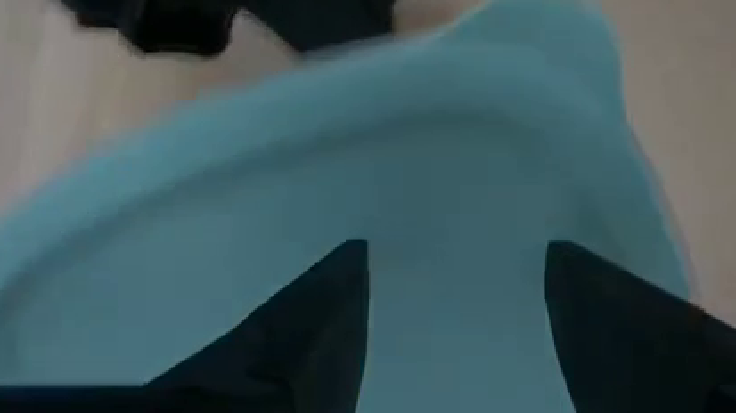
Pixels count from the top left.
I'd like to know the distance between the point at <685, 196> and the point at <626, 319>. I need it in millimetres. 174 mm.
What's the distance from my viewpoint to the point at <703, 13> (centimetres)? 24 cm.
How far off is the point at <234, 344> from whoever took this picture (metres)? 0.07 m.
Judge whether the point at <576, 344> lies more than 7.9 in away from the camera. No.
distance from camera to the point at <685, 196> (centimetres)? 22 cm.
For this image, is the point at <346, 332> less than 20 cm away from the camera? Yes.
